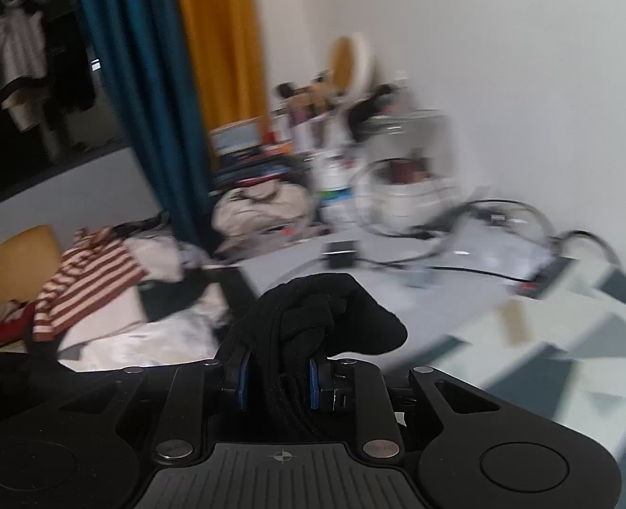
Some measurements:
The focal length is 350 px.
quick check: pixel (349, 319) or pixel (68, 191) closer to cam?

Pixel (349, 319).

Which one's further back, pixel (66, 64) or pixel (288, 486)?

Pixel (66, 64).

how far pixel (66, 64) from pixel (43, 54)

717 mm.

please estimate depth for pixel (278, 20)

1098 mm.

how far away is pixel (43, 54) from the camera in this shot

1296 mm.

